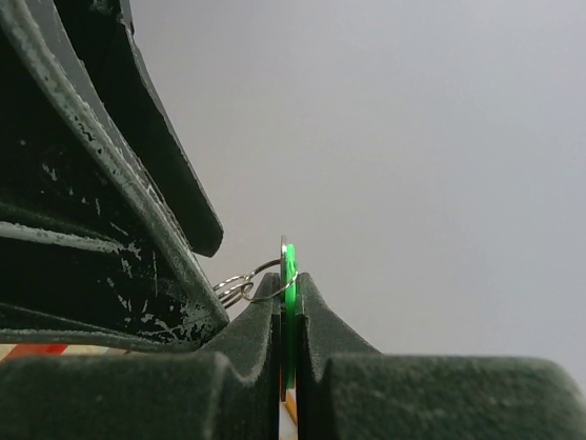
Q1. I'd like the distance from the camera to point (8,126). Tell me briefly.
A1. The camera is separated from point (8,126) by 71 millimeters.

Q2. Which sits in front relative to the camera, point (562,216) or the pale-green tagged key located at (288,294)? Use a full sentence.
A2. When point (562,216) and the pale-green tagged key located at (288,294) are compared by distance to the camera, the closer is the pale-green tagged key located at (288,294).

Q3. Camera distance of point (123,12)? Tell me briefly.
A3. Point (123,12) lies at roughly 126 millimeters from the camera.

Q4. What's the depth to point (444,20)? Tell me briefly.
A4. In camera coordinates, point (444,20) has a depth of 576 millimeters.

